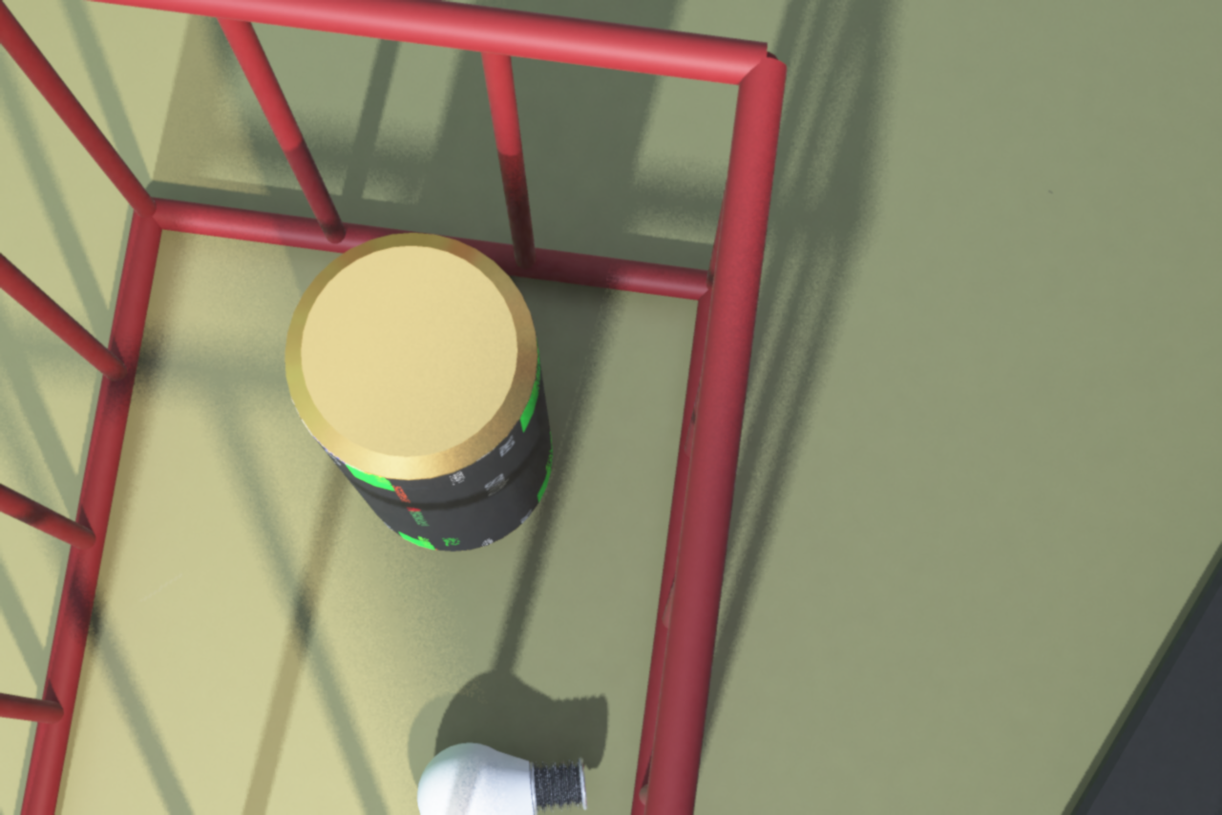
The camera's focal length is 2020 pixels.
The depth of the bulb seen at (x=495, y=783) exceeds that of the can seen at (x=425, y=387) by 4 in.
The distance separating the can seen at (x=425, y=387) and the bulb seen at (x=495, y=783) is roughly 5 in.
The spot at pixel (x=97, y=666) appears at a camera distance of 21 in.
